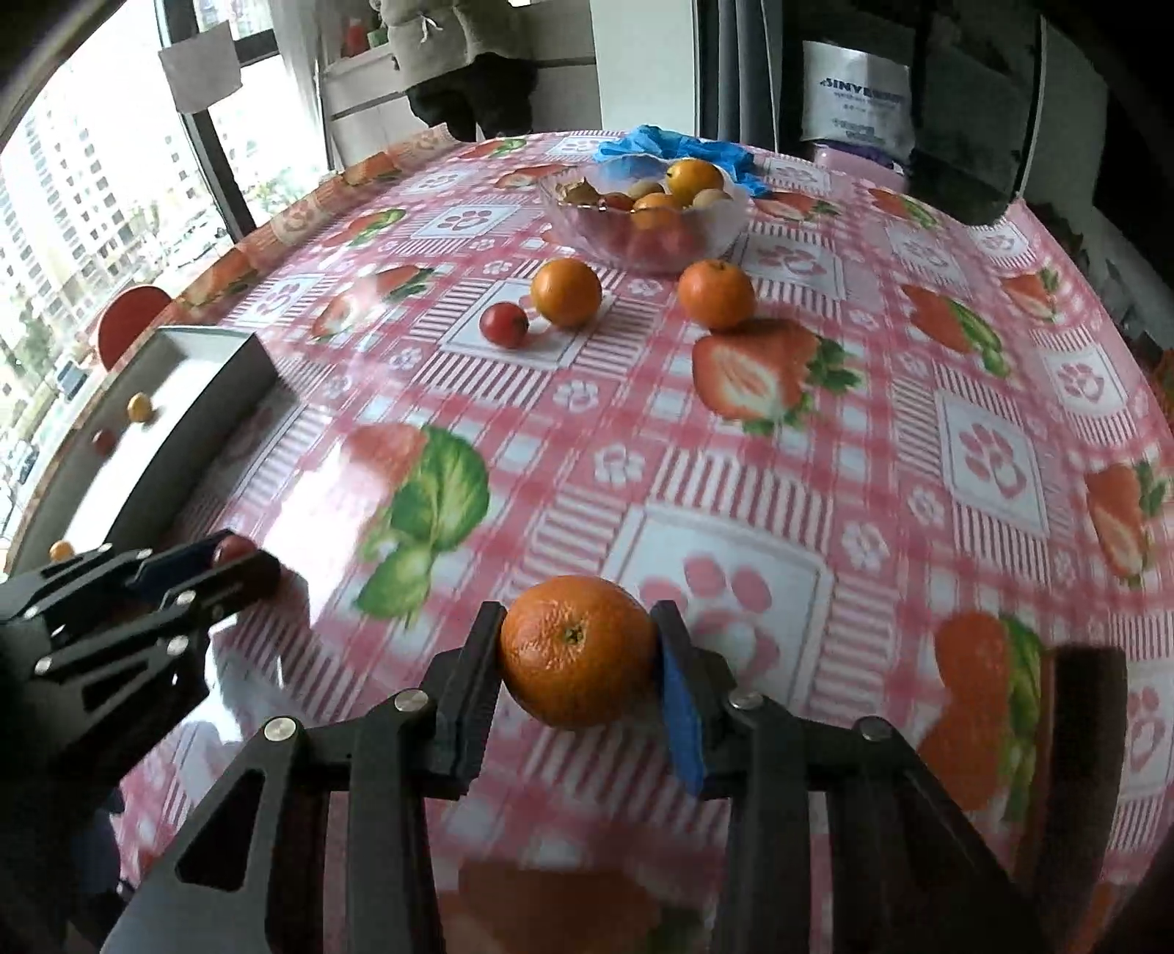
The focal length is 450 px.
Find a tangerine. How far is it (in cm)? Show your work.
Pixel: (577, 643)
Endpoints: (500, 652), (656, 652)
Size in pixels = 656 - 500 = 156 px
Real size ≈ 3.5 cm
Depth = focal length × real size / size in pixels = 450 × 3.5 / 156 = 10.1 cm
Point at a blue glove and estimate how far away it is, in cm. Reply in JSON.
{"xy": [654, 140], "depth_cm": 34.7}
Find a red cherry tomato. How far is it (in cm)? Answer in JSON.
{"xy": [503, 323], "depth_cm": 19.9}
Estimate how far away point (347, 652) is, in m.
0.14
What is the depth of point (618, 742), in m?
0.12
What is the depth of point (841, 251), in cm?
25.2
